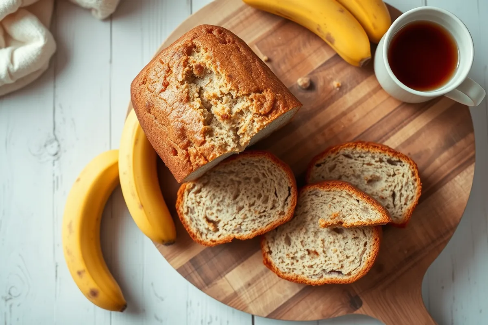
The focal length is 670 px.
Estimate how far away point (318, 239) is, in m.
0.630
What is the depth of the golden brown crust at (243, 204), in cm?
62.9
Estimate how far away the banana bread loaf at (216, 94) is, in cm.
57.4
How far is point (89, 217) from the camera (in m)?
0.647
